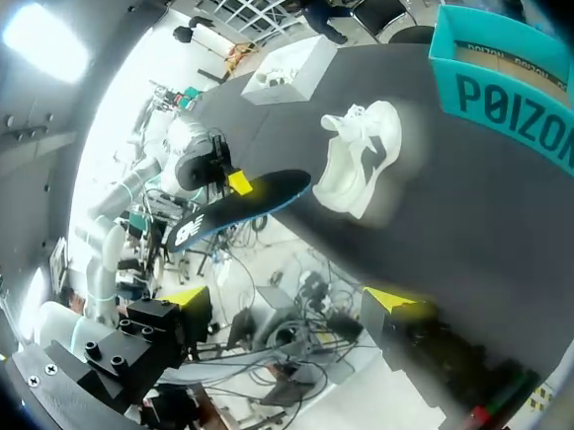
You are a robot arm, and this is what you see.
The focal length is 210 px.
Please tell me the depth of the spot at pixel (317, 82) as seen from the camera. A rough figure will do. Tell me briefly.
25 in or so.
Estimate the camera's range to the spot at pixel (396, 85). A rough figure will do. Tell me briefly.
17 in.
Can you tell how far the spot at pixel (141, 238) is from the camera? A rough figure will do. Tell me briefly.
74 in.
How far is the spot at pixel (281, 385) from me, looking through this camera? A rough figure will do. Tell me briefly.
Estimated at 33 in.
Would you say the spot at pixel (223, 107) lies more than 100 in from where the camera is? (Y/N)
N
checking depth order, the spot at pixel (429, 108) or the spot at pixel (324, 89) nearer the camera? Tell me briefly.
Looks like the spot at pixel (429, 108).
